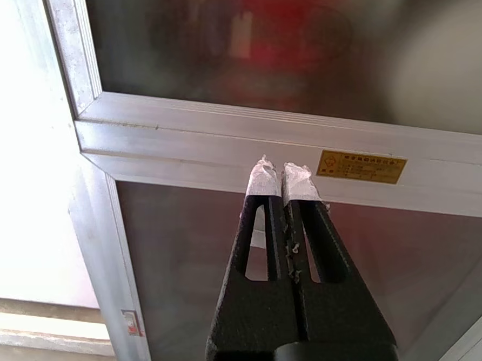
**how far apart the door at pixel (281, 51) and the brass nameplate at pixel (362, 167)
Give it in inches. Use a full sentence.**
The door at pixel (281, 51) and the brass nameplate at pixel (362, 167) are 5.8 in apart.

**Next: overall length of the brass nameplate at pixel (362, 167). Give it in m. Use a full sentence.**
The longest visible dimension of the brass nameplate at pixel (362, 167) is 0.090 m.

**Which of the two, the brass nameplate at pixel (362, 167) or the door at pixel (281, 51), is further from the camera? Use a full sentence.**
Of the brass nameplate at pixel (362, 167) and the door at pixel (281, 51), the one farther from the camera is the brass nameplate.

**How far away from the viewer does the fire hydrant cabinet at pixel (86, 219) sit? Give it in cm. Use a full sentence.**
The camera sees the fire hydrant cabinet at pixel (86, 219) at a depth of 45.0 cm.

